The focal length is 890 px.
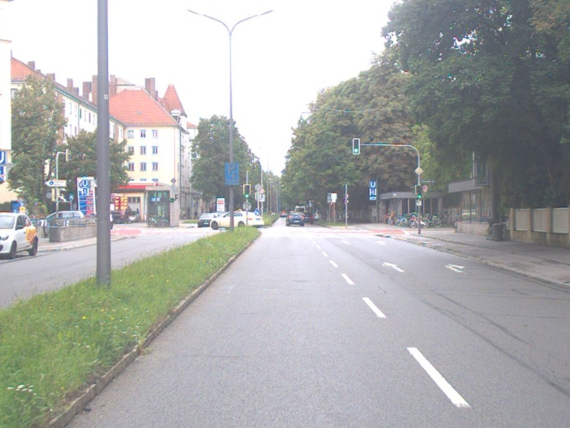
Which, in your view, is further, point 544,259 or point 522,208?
point 522,208

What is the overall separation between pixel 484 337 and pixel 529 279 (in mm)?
11330

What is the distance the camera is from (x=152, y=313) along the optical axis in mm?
10910

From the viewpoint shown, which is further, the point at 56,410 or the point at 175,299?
the point at 175,299

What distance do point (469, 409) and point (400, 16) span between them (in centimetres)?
2545

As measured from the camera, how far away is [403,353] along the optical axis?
380 inches

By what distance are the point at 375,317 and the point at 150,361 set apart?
473 centimetres

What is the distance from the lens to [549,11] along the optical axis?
2448 cm

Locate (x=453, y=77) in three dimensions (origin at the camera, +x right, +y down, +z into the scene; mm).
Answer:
(5427, -4167, 28442)

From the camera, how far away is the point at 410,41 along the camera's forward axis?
3259cm

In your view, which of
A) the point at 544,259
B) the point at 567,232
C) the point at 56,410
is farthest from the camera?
the point at 567,232

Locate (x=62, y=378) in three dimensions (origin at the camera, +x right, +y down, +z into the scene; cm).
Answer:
(-160, 113, 649)

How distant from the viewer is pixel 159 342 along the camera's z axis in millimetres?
10473

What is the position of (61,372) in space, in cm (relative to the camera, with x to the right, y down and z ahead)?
(-156, 105, 629)

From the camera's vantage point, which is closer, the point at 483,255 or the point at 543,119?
the point at 483,255

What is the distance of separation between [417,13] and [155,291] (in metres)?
20.8

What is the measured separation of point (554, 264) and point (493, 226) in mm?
17803

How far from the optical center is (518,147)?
38337 millimetres

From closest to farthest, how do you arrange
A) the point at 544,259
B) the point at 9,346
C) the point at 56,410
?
1. the point at 56,410
2. the point at 9,346
3. the point at 544,259

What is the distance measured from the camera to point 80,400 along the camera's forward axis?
22.2 feet

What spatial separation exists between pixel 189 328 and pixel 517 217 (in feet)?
101

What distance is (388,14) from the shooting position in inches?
1214

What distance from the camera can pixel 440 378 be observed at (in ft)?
26.7
